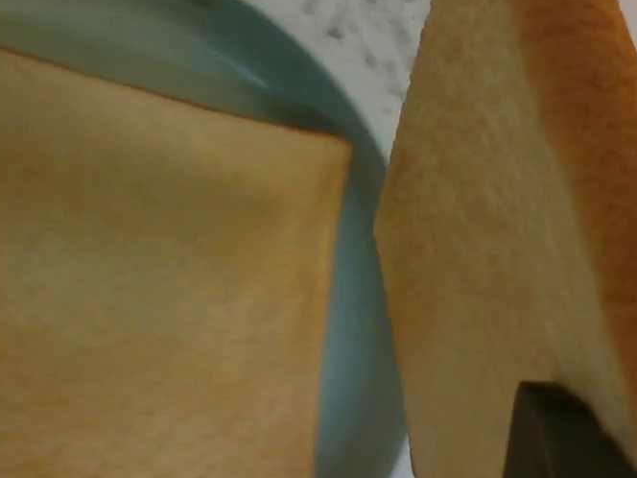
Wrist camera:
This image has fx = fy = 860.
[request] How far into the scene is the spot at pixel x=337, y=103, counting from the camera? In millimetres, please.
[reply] 258 millimetres.
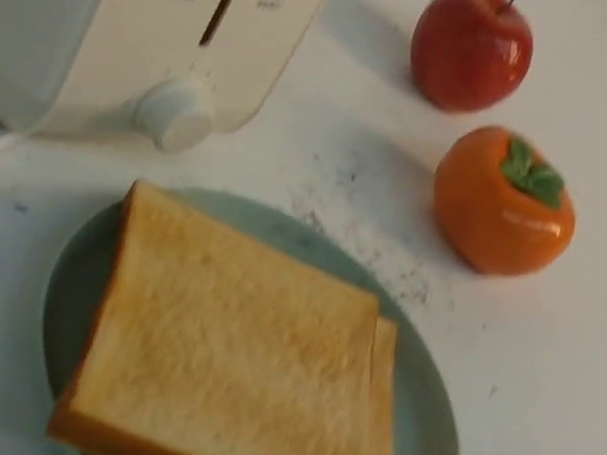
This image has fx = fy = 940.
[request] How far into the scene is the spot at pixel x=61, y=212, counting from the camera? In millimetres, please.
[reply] 358 millimetres.
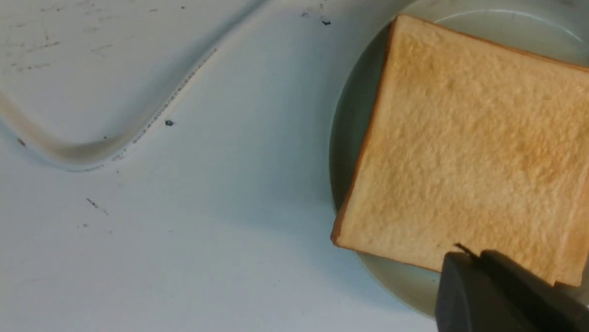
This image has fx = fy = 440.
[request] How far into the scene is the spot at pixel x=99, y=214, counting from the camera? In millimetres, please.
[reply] 239 millimetres.
